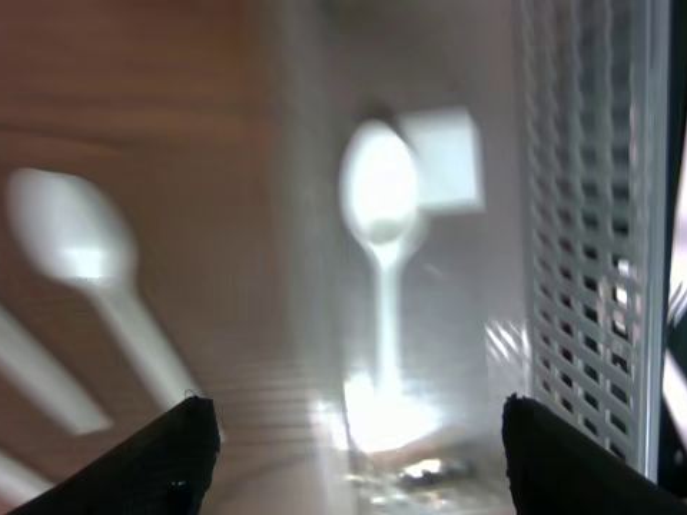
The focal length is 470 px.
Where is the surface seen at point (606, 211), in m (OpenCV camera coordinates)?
(0.106, -0.019, 0.185)

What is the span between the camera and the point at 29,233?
0.244 metres

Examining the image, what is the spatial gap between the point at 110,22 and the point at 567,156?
0.225 meters

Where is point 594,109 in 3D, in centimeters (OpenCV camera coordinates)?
(10.1, -5.9, 18.3)

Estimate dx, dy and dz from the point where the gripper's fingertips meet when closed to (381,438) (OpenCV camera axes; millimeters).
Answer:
(21, 72, 177)

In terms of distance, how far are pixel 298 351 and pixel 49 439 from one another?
0.500 ft

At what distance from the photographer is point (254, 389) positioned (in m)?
0.265

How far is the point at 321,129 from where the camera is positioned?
0.238m

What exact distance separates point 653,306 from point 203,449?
0.160 m

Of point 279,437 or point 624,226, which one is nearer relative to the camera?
point 624,226

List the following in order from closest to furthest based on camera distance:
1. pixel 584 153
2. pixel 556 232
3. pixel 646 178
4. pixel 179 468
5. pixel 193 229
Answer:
pixel 179 468 → pixel 646 178 → pixel 584 153 → pixel 556 232 → pixel 193 229

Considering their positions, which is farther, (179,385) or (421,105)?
(179,385)

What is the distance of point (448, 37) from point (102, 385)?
0.862 feet

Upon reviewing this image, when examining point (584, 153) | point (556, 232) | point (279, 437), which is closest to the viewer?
point (584, 153)

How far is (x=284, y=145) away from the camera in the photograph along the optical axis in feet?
0.785

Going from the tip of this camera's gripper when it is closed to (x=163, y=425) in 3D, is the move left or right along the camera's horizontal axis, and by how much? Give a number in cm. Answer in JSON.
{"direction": "left", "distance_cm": 3.1}

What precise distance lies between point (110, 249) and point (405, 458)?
20.3 cm

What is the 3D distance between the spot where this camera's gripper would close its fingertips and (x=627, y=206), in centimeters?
14.0

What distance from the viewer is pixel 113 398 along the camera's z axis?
0.263 m

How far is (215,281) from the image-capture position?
0.252m

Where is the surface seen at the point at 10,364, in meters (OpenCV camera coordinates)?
(-0.183, 0.059, 0.257)

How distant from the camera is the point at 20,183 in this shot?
0.239 meters

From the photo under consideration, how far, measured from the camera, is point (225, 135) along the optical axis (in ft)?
0.779

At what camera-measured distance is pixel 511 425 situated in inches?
3.58

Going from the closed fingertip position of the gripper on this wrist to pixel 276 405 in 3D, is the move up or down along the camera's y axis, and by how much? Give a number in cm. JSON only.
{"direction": "down", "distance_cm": 5.1}

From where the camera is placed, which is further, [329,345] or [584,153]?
[329,345]
